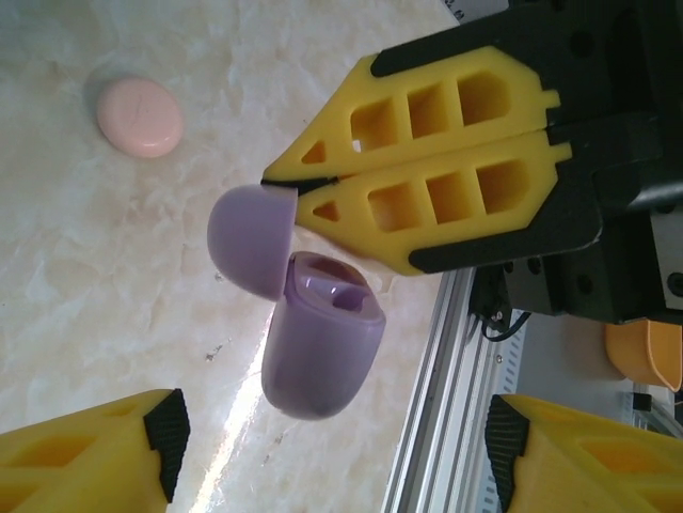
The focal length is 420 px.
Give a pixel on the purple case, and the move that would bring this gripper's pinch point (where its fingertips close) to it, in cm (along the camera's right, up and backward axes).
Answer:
[321, 346], offset (-0.3, 1.8, 1.6)

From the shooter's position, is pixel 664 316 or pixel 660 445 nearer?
pixel 660 445

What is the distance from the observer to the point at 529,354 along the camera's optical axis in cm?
53.3

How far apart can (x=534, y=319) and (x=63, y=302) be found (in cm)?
52.5

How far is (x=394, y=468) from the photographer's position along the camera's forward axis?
36.5 centimetres

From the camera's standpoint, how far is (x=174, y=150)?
280mm

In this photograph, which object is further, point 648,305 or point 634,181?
point 648,305

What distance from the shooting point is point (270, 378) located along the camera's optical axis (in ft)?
0.272

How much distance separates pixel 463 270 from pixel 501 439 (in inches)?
15.54

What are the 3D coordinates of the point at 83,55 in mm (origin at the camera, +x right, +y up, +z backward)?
(-152, 124, -252)

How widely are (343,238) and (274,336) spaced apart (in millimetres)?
28

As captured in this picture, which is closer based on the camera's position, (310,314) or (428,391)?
(310,314)

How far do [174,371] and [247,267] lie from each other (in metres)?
0.214

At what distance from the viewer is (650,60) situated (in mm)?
84

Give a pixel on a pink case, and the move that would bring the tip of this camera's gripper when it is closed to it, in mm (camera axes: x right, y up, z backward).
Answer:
(140, 117), offset (-117, 119, -155)

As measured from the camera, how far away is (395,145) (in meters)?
0.093

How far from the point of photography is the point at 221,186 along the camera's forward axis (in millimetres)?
299

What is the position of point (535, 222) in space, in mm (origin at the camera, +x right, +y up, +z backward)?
(42, 8, -88)

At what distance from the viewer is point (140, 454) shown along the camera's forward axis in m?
0.073
